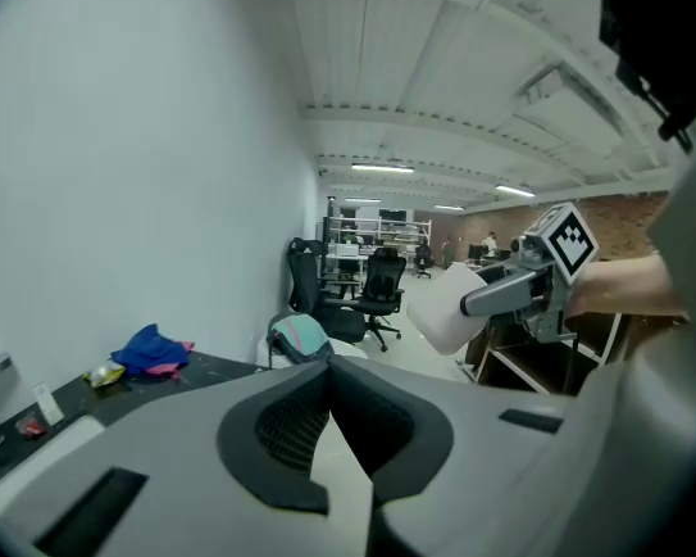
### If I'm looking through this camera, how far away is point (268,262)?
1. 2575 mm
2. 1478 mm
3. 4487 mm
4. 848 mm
2

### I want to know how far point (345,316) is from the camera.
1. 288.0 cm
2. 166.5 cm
2

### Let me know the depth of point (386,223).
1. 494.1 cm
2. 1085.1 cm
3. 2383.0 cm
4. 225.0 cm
1

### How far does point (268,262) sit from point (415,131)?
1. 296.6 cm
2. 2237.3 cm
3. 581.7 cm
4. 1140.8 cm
1

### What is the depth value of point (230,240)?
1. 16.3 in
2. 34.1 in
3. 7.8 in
2

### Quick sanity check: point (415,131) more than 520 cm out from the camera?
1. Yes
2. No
2

